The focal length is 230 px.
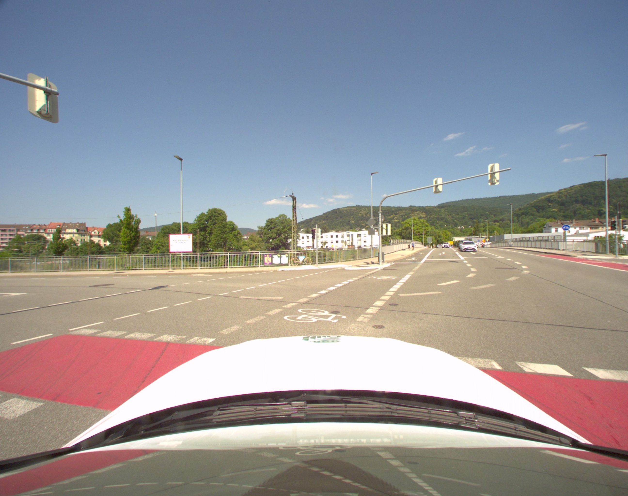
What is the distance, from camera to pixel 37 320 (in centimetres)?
554

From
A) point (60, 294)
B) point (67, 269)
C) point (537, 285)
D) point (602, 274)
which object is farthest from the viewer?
point (67, 269)

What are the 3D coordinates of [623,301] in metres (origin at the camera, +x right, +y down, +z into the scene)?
(7.35, 1.31, 5.67)

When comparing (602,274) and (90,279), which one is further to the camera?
(90,279)

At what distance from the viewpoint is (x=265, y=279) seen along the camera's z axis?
11687 millimetres

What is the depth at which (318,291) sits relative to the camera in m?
8.17

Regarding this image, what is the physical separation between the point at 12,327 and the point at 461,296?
1079 centimetres

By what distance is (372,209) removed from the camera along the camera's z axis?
1012 inches

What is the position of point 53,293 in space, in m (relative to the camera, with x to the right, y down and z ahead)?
(-10.64, 1.86, 9.43)

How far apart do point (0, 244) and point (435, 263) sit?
4016 cm

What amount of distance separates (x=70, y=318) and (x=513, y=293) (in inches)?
460

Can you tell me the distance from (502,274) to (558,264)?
771cm

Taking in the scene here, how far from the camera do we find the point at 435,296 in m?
6.71

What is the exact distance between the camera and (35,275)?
58.9ft

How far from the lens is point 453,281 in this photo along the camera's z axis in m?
9.32

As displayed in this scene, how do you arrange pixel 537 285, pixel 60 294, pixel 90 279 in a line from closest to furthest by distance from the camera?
pixel 537 285 → pixel 60 294 → pixel 90 279

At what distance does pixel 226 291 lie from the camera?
869cm

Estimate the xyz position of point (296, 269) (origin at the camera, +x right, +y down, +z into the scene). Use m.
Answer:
(-1.66, 1.68, 17.71)

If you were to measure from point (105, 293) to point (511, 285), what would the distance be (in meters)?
14.9

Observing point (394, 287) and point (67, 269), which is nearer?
point (394, 287)

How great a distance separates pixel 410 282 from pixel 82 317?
10.1 meters

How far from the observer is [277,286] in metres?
9.35

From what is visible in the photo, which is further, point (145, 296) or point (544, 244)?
point (544, 244)
